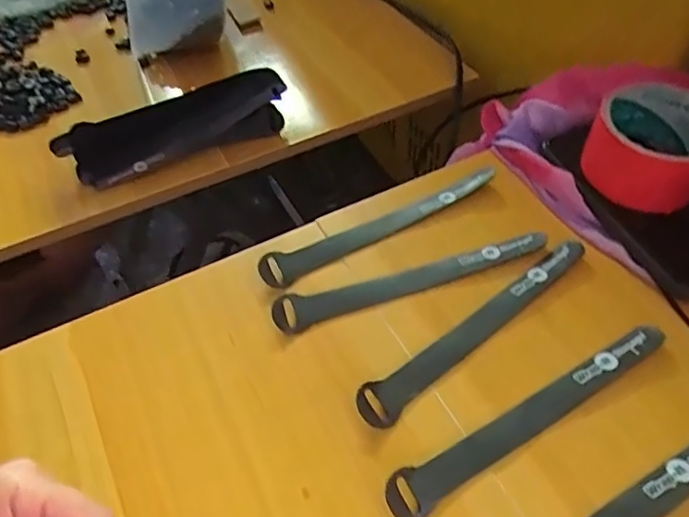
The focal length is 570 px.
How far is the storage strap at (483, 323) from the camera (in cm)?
36.9
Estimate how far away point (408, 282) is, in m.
0.40
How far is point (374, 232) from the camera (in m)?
0.42
